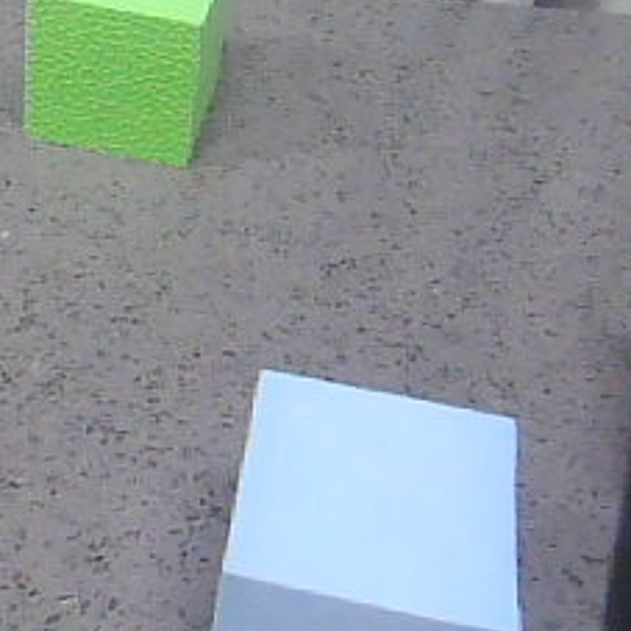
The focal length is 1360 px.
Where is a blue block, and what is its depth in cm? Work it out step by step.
Pixel: (368, 590)
Opposite edges: (226, 551), (518, 608)
Size in the image = √((518 − 226)² + (608 − 551)²) = 298 px
Physical size ≈ 6.0 cm
Depth = focal length × physical size / size in the image = 1360 × 6.0 / 298 = 27.4 cm
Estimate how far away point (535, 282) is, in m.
0.450
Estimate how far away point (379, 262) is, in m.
0.452
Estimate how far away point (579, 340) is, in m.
0.430
